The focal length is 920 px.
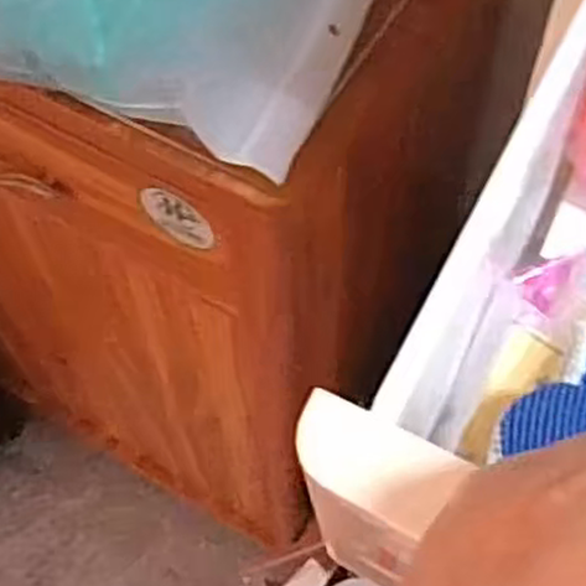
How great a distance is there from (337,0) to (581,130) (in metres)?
0.176

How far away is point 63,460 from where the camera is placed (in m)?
1.394

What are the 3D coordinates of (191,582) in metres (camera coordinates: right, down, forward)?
(-0.146, 0.417, 1.386)

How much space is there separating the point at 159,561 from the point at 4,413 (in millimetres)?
314

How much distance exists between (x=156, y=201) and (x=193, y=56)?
16.5cm

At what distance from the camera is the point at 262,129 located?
43.7 cm

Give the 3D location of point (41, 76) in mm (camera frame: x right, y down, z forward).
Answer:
(-133, -116, 482)

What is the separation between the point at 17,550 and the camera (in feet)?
4.542

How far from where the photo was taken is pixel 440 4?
55.2 centimetres

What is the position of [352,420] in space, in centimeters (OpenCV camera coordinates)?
(1.6, 3.4, 25.4)

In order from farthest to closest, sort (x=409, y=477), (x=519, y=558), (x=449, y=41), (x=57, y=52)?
(x=449, y=41) → (x=57, y=52) → (x=409, y=477) → (x=519, y=558)

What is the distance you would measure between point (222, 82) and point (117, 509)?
3.524 feet

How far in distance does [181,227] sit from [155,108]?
0.516ft

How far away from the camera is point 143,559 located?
139.4 centimetres

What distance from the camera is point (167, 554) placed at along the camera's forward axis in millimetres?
1395

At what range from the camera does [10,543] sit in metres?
1.383

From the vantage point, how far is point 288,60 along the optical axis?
460mm

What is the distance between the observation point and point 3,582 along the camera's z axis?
4.509 ft

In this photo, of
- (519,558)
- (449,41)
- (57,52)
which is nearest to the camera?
(519,558)

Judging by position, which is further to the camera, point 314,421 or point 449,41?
point 449,41

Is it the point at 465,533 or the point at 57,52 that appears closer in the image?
the point at 465,533

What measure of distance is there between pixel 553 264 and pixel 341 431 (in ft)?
0.552

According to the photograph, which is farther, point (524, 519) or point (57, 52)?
point (57, 52)
